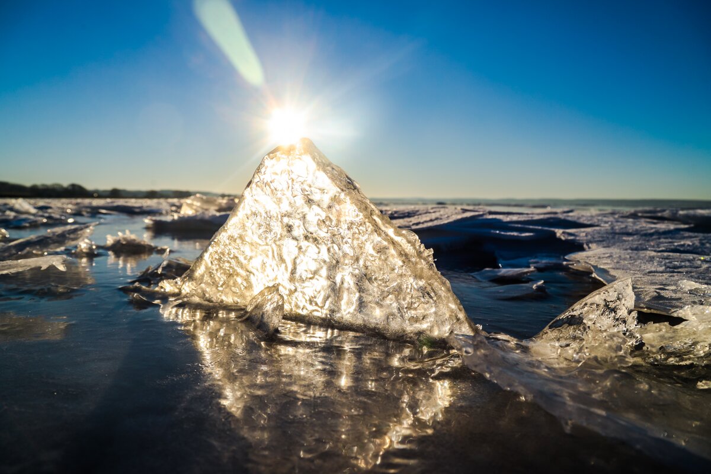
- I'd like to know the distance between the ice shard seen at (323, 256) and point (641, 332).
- 12.7 inches
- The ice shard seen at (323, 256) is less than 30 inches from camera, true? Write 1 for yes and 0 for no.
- 1
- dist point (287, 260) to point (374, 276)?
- 4.3 inches
